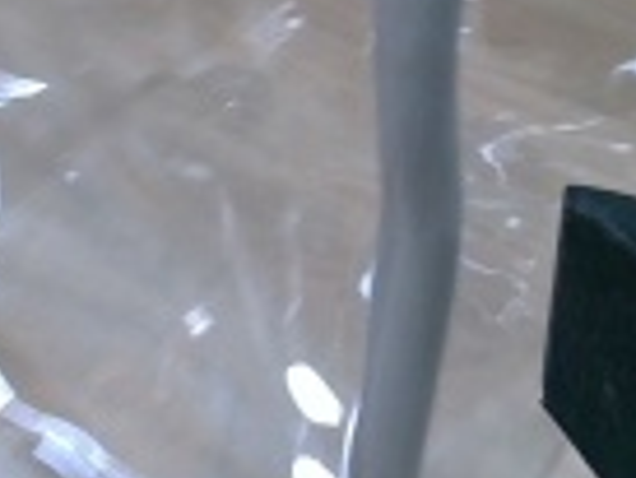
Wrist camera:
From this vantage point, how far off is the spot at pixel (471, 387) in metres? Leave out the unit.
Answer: 0.180
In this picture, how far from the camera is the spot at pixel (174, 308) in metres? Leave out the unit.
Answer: 0.179
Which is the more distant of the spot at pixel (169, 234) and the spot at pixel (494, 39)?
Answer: spot at pixel (494, 39)
